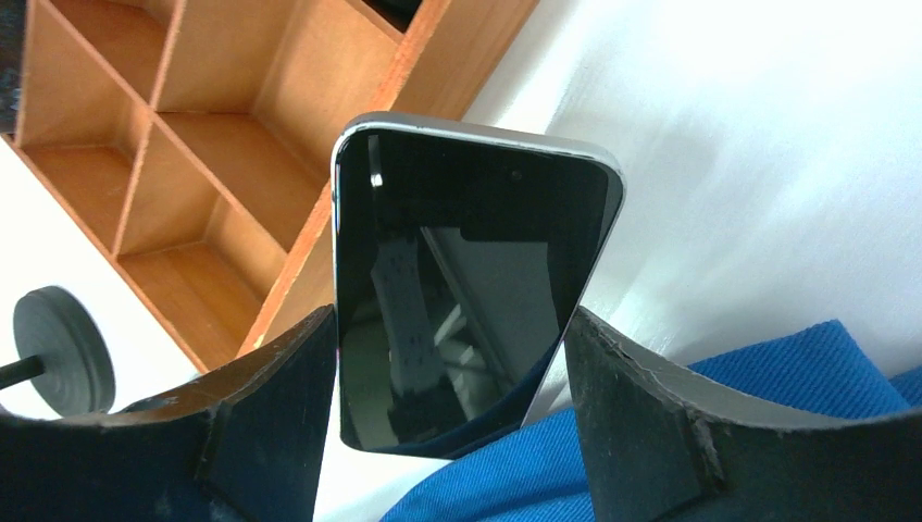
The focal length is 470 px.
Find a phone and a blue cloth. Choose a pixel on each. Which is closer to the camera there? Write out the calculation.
Phone: pixel (475, 207), depth ≈ 11.2 cm
Blue cloth: pixel (516, 481), depth ≈ 18.1 cm
Compare the depths: 11.2 < 18.1
Closer: phone
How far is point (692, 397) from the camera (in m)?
0.076
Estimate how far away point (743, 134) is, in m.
0.135
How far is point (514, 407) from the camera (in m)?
0.155
